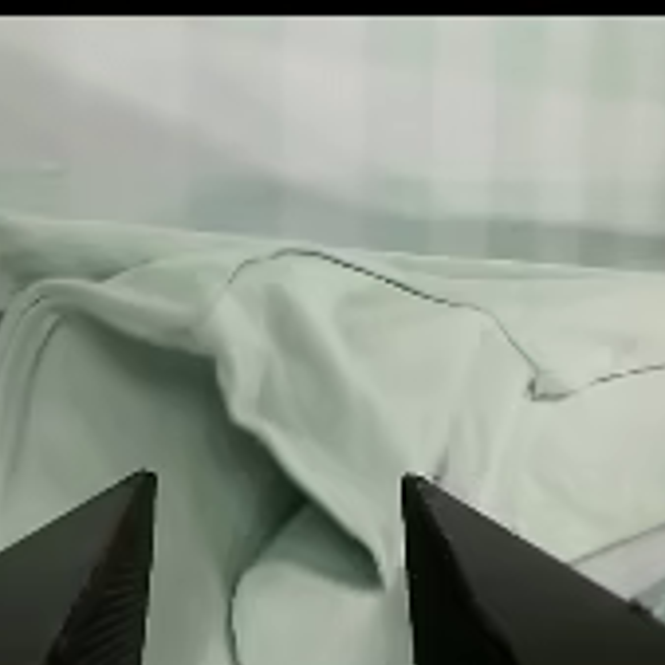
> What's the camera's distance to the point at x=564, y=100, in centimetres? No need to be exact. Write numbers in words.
forty-one centimetres
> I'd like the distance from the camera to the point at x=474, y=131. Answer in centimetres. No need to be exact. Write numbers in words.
thirty-seven centimetres
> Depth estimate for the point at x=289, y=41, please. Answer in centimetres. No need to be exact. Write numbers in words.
twenty-nine centimetres
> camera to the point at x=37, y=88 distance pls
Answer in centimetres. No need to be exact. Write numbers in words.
twenty-three centimetres
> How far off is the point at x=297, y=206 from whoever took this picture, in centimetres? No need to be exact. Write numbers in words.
thirty-one centimetres
